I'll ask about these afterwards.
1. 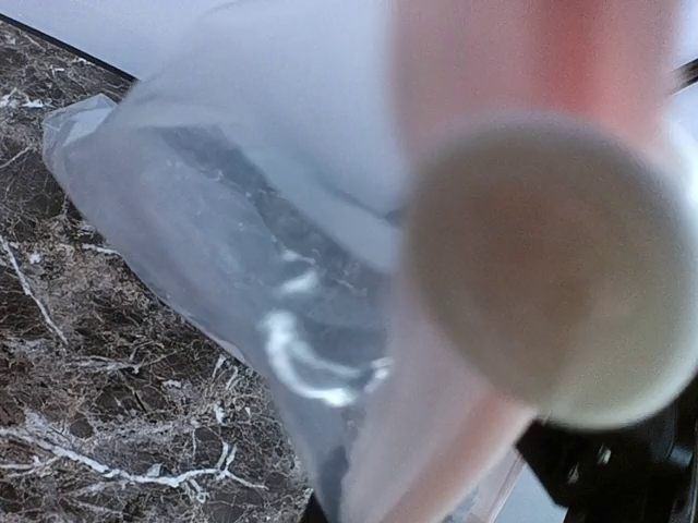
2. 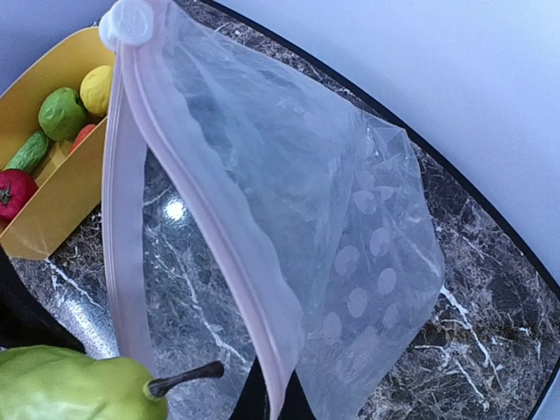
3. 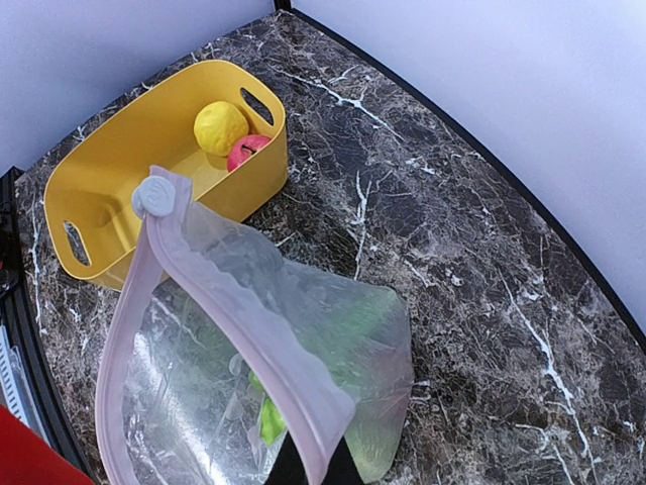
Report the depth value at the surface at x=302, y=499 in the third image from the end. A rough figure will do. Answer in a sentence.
The image puts the surface at x=302, y=499 in the third image from the end at a depth of 30 centimeters.
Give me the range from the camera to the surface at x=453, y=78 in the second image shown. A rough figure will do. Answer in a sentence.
The surface at x=453, y=78 in the second image shown has a depth from the camera of 31 centimeters.
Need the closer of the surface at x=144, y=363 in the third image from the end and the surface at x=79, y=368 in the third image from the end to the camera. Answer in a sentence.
Of the surface at x=144, y=363 in the third image from the end and the surface at x=79, y=368 in the third image from the end, the lower depth value goes to the surface at x=79, y=368 in the third image from the end.
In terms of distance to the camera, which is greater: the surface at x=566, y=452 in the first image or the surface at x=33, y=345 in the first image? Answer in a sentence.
Of the surface at x=566, y=452 in the first image and the surface at x=33, y=345 in the first image, the one sitting further away is the surface at x=33, y=345 in the first image.
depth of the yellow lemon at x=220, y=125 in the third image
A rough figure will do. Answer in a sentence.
The estimated depth of the yellow lemon at x=220, y=125 in the third image from the camera is 43 centimeters.
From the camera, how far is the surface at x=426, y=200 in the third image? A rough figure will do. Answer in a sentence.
From where the picture was taken, the surface at x=426, y=200 in the third image is about 44 centimeters away.
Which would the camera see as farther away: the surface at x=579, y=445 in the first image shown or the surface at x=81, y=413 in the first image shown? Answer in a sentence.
Ranking the surface at x=579, y=445 in the first image shown and the surface at x=81, y=413 in the first image shown by depth, the farther comes out as the surface at x=81, y=413 in the first image shown.
